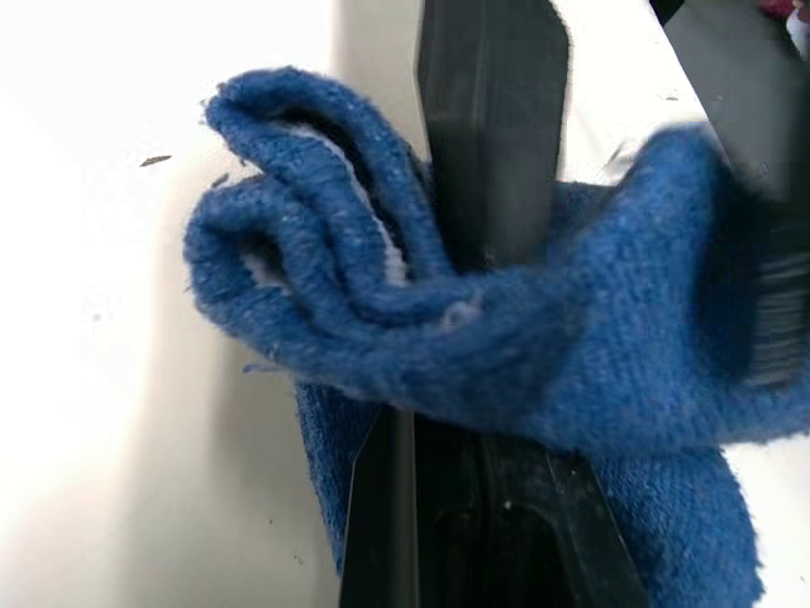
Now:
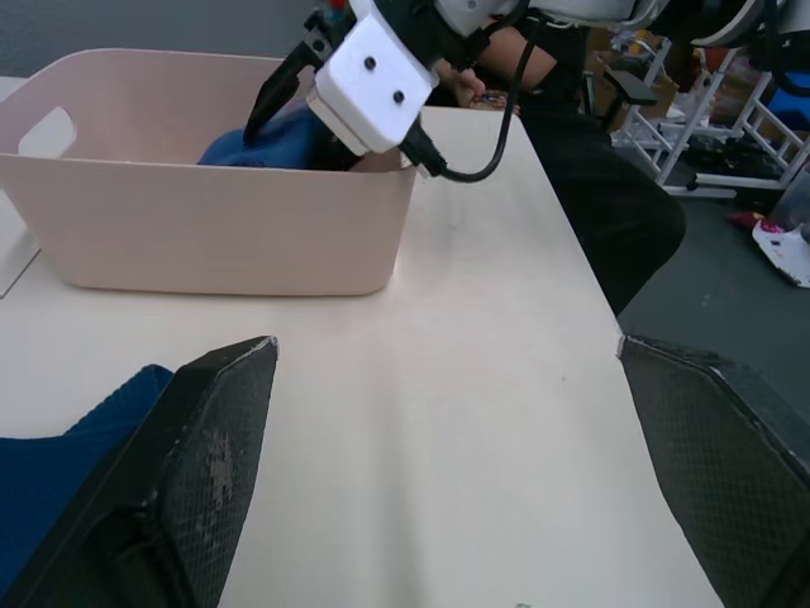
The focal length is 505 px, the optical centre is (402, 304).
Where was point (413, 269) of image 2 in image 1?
out of view
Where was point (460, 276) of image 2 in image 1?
out of view
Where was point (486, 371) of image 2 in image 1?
out of view
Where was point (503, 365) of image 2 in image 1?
out of view
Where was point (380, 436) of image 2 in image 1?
out of view
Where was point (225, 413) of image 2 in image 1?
on the gripper
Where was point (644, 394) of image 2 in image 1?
on the gripper
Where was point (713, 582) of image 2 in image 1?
on the gripper
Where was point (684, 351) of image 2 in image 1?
on the gripper
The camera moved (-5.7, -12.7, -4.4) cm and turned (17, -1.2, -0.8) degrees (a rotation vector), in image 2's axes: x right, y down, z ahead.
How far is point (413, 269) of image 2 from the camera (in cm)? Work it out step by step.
Same point in image 1: out of view, so can't triangulate
Depth by eye: about 34.8 cm
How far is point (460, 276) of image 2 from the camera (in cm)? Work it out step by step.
Same point in image 1: out of view, so can't triangulate
Depth by eye: about 34.8 cm
